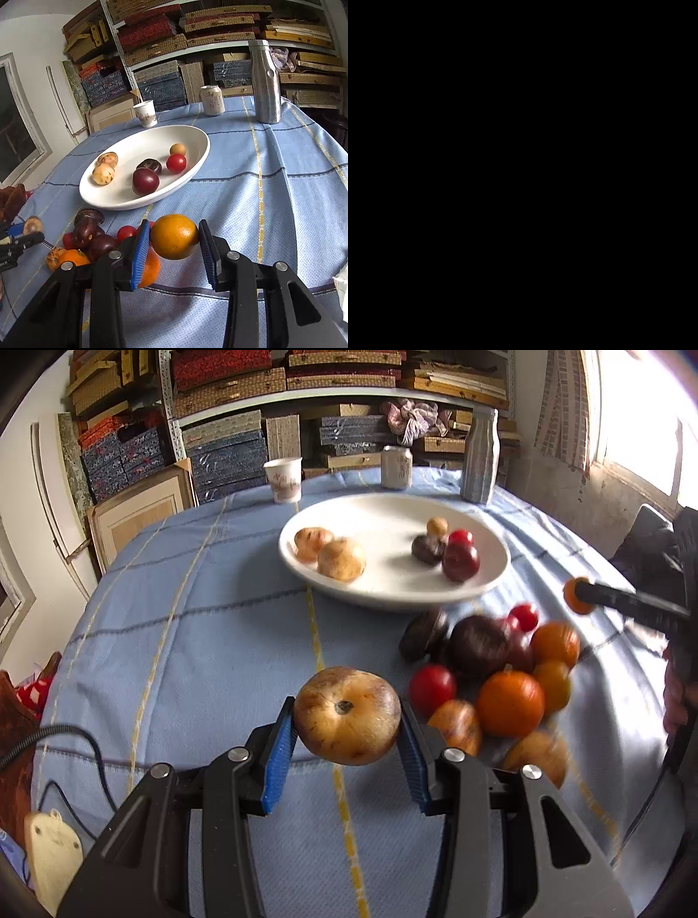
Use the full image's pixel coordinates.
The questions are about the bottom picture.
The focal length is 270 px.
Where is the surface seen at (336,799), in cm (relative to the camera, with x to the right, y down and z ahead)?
(-0.5, 9.2, 13.4)

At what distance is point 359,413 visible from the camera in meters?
1.026

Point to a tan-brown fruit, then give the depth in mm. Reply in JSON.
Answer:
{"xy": [347, 715], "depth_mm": 99}

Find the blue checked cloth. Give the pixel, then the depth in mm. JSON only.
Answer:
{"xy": [197, 634], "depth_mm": 230}

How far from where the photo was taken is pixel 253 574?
29.1 centimetres

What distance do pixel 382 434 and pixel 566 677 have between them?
142.2 centimetres

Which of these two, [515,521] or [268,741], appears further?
[515,521]

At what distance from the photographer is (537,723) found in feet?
0.408

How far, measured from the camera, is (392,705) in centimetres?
10.3

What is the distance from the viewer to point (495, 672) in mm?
151

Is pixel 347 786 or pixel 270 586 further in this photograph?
pixel 270 586

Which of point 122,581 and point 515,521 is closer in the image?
point 122,581

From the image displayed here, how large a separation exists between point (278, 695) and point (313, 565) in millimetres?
144

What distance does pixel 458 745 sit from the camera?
0.405ft

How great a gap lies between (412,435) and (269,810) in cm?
144.1

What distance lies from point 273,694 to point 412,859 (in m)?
0.142

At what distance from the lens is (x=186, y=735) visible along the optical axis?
0.531ft

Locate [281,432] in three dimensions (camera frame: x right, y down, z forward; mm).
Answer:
(-308, -994, 988)

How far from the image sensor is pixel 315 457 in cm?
120.6
